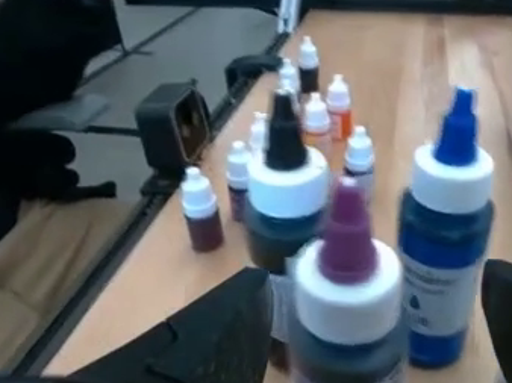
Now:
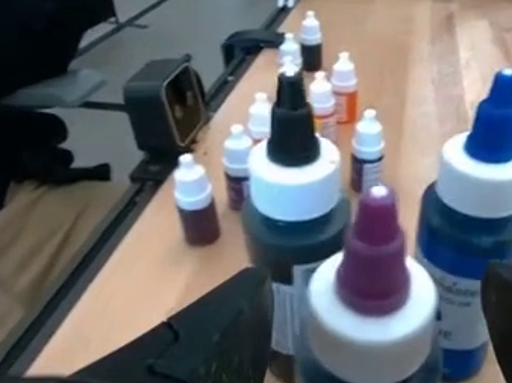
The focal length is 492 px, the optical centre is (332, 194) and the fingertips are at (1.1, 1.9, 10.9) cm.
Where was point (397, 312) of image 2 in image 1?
[366, 281]
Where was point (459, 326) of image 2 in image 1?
[435, 313]
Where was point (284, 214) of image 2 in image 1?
[278, 212]
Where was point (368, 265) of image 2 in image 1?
[342, 241]
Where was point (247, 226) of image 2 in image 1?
[247, 228]
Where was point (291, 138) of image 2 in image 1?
[284, 146]
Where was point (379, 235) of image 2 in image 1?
[350, 217]
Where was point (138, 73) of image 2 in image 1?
[150, 95]
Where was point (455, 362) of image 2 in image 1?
[432, 349]
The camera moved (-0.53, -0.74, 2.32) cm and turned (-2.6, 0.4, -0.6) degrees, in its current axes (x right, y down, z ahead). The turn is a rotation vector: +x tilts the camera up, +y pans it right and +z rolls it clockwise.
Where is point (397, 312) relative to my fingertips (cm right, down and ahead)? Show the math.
Same point in image 1: (366, 281)
Lens distortion: small
Corrected for the turn = (366, 281) rotated by (2.6, -0.4, 0.6) degrees = (362, 258)
Parallax in y = 258 - 312 = -54 px
Pixels from centre = 258 - 194 = 64 px
Depth = (focal length × move down - pixels from centre × move ahead) / parallax = (492 × (-0.74) - 64 × 2.32) / (-54) = (-364.08 - 148.48) / (-54) = -512.56 / (-54) = 9.5 cm
Right of the camera = (x - centre x) × depth / focal length = (397 - 332) × 9.5 / 492 = 1.3 cm
Down from the camera = (y - centre y) × depth / focal length = (312 - 194) × 9.5 / 492 = 2.3 cm
From the fingertips = (right, down, depth) - fingertips = (1.3, 2.3, 9.5) - (1.1, 1.9, 10.9) = (0.2, 0.4, -1.4) cm
Would closing now pinch that exact spot? yes
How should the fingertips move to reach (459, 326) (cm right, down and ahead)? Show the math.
Same point in image 1: (435, 313)
Lens distortion: small
Corrected for the turn = (435, 313) rotated by (2.6, -0.4, 0.6) degrees = (429, 290)
Parallax in y = 290 - 326 = -36 px
Pixels from centre = 290 - 194 = 96 px
Depth = (focal length × move down - pixels from centre × move ahead) / parallax = (492 × (-0.74) - 96 × 2.32) / (-36) = (-364.08 - 222.72) / (-36) = -586.8 / (-36) = 16.3 cm
Right of the camera = (x - centre x) × depth / focal length = (459 - 332) × 16.3 / 492 = 4.2 cm
Down from the camera = (y - centre y) × depth / focal length = (326 - 194) × 16.3 / 492 = 4.4 cm
From the fingertips = (right, down, depth) - fingertips = (4.2, 4.4, 16.3) - (1.1, 1.9, 10.9) = (3.1, 2.5, 5.4) cm
Would closing now pinch that exact spot? no
